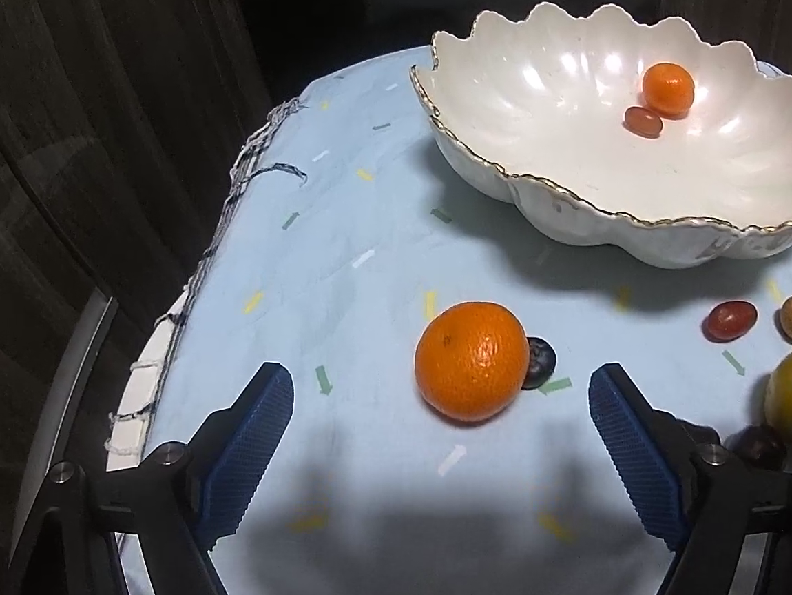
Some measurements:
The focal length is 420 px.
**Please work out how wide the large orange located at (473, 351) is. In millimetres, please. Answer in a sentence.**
To grasp the large orange located at (473, 351), the gripper must open about 43 mm.

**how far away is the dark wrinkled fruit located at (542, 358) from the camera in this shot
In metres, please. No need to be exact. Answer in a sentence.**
Seen from the camera, the dark wrinkled fruit located at (542, 358) lies at a depth of 0.17 m.

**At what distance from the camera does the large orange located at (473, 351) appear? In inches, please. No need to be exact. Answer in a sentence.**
The distance from the camera to the large orange located at (473, 351) is 6 in.

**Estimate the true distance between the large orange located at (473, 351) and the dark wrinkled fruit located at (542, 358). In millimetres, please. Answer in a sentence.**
A string stretched from the large orange located at (473, 351) to the dark wrinkled fruit located at (542, 358) would measure 38 mm.

